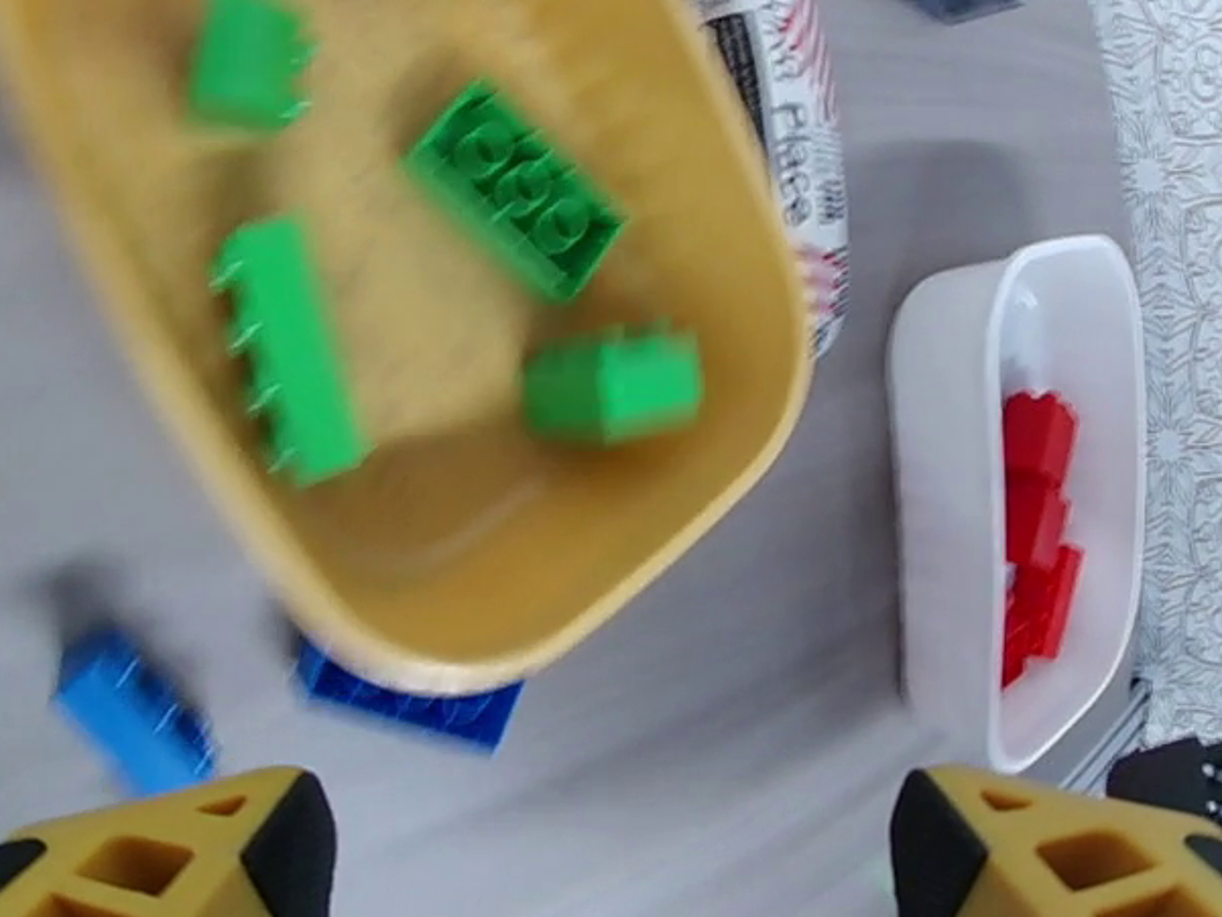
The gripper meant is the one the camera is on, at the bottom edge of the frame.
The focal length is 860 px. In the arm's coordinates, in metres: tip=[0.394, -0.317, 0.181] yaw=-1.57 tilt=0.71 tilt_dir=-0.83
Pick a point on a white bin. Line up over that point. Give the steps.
White bin: pixel (948, 428)
Going straight down, the gripper lands at: (339, 638)
Offset right in the image ≈ 0.243 m
Offset up in the image ≈ 0.043 m
Image right, in the arm's axes = (cos(yaw), sin(yaw)) = (cos(-1.57), sin(-1.57)) = (0.001, -1.000)
Image up, in the arm's axes = (-sin(yaw), cos(yaw)) = (1.000, 0.001)
Move = offset right * image right + offset up * image up = 0.243 * (0.001, -1.000) + 0.043 * (1.000, 0.001) = (0.043, -0.243) m
New position = tip + move = (0.394, -0.317) + (0.043, -0.243) = (0.437, -0.560) m
Length of the move = sqrt(0.043^2 + (-0.243)^2) = 0.247 m
Lined up before the move (within 0.02 m)? 0.247 >= 0.02, so no
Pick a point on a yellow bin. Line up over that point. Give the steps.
Yellow bin: pixel (763, 407)
Going straight down, the gripper lands at: (339, 638)
Offset right in the image ≈ 0.128 m
Offset up in the image ≈ 0.050 m
Image right, in the arm's axes = (cos(yaw), sin(yaw)) = (cos(-1.57), sin(-1.57)) = (0.001, -1.000)
Image up, in the arm's axes = (-sin(yaw), cos(yaw)) = (1.000, 0.001)
Move = offset right * image right + offset up * image up = 0.128 * (0.001, -1.000) + 0.050 * (1.000, 0.001) = (0.050, -0.128) m
New position = tip + move = (0.394, -0.317) + (0.050, -0.128) = (0.444, -0.445) m
Length of the move = sqrt(0.050^2 + (-0.128)^2) = 0.137 m
Lined up before the move (within 0.02 m)? 0.137 >= 0.02, so no
